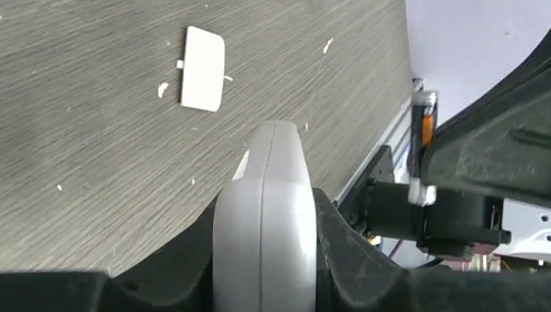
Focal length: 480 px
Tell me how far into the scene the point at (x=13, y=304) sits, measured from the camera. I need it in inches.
1.3 in
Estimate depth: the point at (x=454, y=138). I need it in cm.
17.5 cm
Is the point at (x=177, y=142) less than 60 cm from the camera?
Yes
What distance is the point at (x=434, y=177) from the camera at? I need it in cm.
17.7 cm
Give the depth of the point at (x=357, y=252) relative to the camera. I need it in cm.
8.9 cm
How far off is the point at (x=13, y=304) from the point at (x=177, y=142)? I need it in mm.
262 mm
